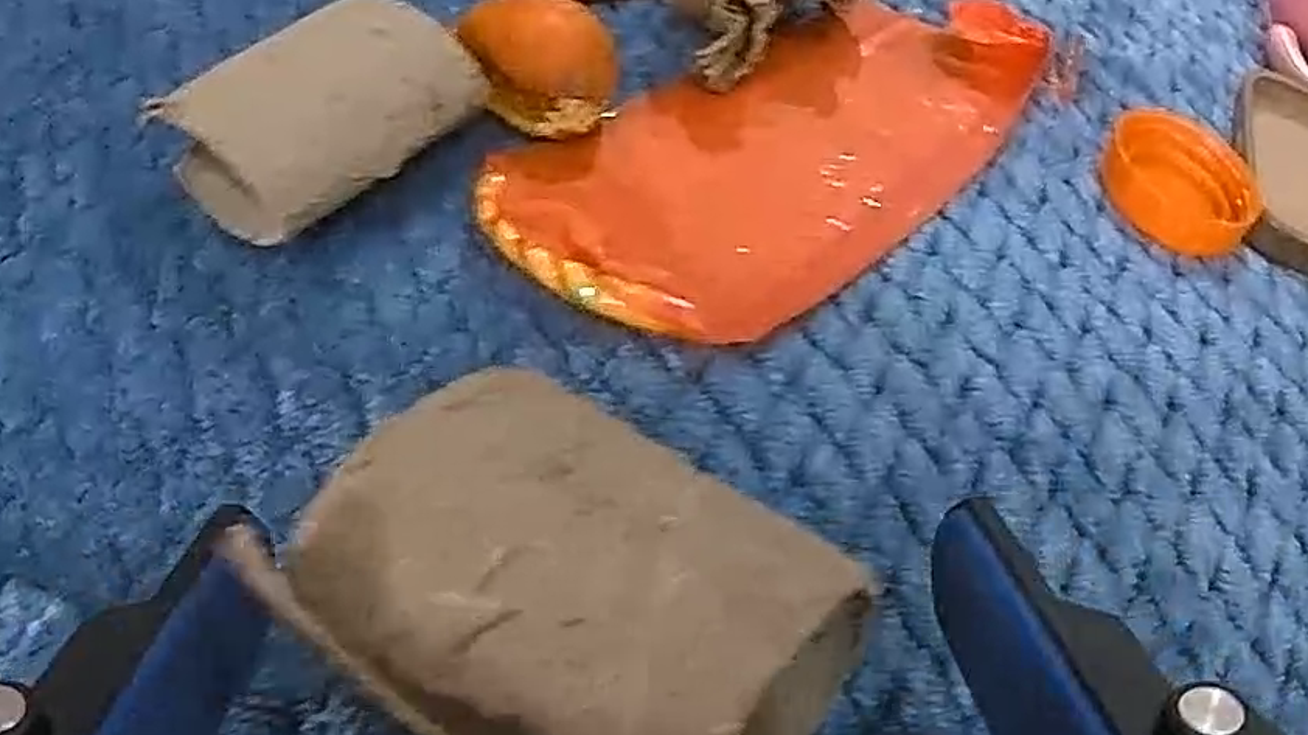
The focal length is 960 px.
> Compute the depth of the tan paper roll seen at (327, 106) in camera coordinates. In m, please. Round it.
around 0.17m
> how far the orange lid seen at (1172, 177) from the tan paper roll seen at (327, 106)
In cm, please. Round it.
around 18cm
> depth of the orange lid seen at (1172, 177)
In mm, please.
around 190mm
